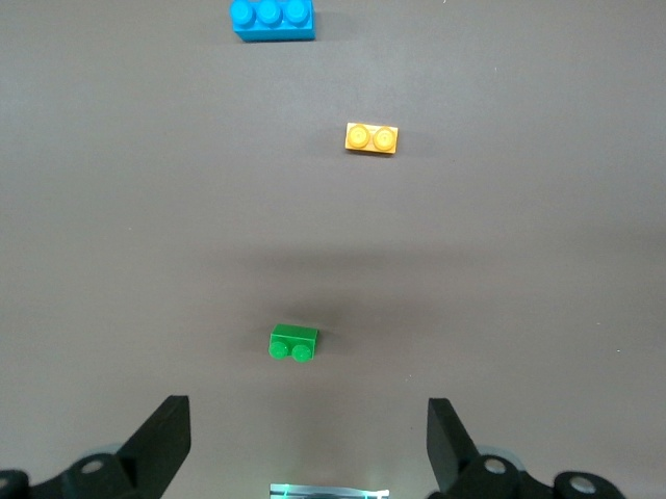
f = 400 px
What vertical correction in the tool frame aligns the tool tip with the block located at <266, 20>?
up: 30.3 cm
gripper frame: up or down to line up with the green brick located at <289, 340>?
down
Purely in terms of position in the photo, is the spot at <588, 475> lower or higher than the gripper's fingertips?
lower
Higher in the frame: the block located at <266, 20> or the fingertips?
the block located at <266, 20>
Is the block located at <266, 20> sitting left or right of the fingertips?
left
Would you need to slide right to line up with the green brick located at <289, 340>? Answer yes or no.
no
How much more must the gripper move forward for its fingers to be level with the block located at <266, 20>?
roughly 32.1 cm
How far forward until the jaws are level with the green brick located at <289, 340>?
roughly 38.8 cm
